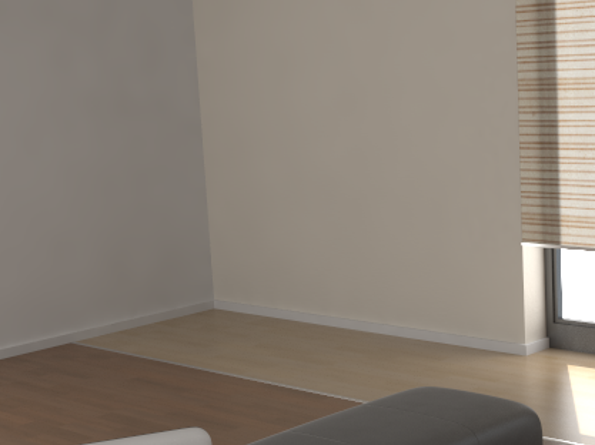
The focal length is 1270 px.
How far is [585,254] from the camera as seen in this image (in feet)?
23.1

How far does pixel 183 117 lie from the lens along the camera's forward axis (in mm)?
8772

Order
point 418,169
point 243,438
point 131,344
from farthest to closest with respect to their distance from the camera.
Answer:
1. point 131,344
2. point 418,169
3. point 243,438

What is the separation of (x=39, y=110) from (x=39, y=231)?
75 centimetres

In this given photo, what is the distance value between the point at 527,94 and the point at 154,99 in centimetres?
280

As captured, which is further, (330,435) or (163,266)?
(163,266)

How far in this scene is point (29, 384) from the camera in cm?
716

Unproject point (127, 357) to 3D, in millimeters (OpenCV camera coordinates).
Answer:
(-1027, 819, 7682)

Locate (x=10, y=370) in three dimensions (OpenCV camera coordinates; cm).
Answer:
(-170, 88, 753)

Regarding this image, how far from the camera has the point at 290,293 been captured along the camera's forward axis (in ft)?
27.8

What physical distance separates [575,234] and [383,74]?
161 centimetres

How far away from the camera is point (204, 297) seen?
354 inches

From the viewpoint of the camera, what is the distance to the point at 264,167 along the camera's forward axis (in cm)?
849

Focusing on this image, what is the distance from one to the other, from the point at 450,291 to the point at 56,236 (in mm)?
2533

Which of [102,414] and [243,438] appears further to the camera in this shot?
[102,414]

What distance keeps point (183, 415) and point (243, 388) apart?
53 cm

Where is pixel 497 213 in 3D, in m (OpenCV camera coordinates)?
(1.13, -0.05, 7.15)

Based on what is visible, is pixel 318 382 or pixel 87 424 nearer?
pixel 87 424

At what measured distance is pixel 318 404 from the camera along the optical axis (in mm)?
6382

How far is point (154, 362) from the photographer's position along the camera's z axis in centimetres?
749

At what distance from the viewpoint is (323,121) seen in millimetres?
8043

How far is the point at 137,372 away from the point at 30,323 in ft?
3.52

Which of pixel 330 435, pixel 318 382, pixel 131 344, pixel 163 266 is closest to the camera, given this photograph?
pixel 330 435
